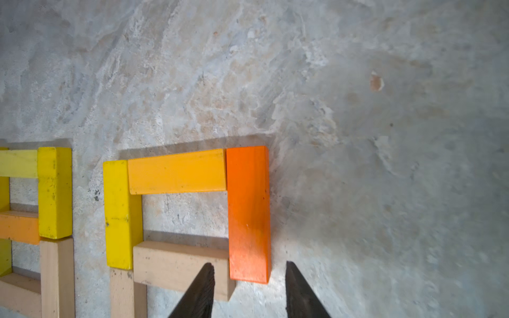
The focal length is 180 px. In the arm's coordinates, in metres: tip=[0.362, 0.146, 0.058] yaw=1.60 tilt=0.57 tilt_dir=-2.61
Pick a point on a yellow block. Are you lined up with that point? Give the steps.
Yellow block: pixel (122, 204)
Going straight down, the gripper lands at: (260, 247)
Error right in the picture ~ -0.125 m
Error up in the picture ~ 0.022 m
Picture right, in the arm's axes = (cos(yaw), sin(yaw)) = (cos(1.60), sin(1.60)) = (-0.029, 1.000)
Picture up, in the arm's axes = (-sin(yaw), cos(yaw)) = (-1.000, -0.029)
Move = error right * picture right + error up * picture up = -0.125 * (-0.029, 1.000) + 0.022 * (-1.000, -0.029) = (-0.018, -0.126) m
New position = tip + move = (0.362, 0.146) + (-0.018, -0.126) = (0.344, 0.020) m
Length of the move = sqrt((-0.018)**2 + (-0.126)**2) = 0.127 m
Lined up (within 0.02 m)? 0.127 >= 0.02, so no
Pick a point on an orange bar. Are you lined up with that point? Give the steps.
Orange bar: pixel (246, 160)
Going straight down, the gripper lands at: (260, 247)
Error right in the picture ~ -0.010 m
Error up in the picture ~ 0.056 m
Picture right, in the arm's axes = (cos(yaw), sin(yaw)) = (cos(1.60), sin(1.60)) = (-0.029, 1.000)
Picture up, in the arm's axes = (-sin(yaw), cos(yaw)) = (-1.000, -0.029)
Move = error right * picture right + error up * picture up = -0.010 * (-0.029, 1.000) + 0.056 * (-1.000, -0.029) = (-0.056, -0.012) m
New position = tip + move = (0.362, 0.146) + (-0.056, -0.012) = (0.306, 0.134) m
Length of the move = sqrt((-0.056)**2 + (-0.012)**2) = 0.057 m
Lined up (within 0.02 m)? 0.057 >= 0.02, so no
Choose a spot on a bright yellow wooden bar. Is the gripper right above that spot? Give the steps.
Bright yellow wooden bar: pixel (53, 157)
Going straight down, the gripper lands at: (260, 247)
Error right in the picture ~ -0.222 m
Error up in the picture ~ 0.064 m
Picture right, in the arm's axes = (cos(yaw), sin(yaw)) = (cos(1.60), sin(1.60)) = (-0.029, 1.000)
Picture up, in the arm's axes = (-sin(yaw), cos(yaw)) = (-1.000, -0.029)
Move = error right * picture right + error up * picture up = -0.222 * (-0.029, 1.000) + 0.064 * (-1.000, -0.029) = (-0.058, -0.224) m
New position = tip + move = (0.362, 0.146) + (-0.058, -0.224) = (0.304, -0.078) m
Length of the move = sqrt((-0.058)**2 + (-0.224)**2) = 0.231 m
Lined up (within 0.02 m)? 0.231 >= 0.02, so no
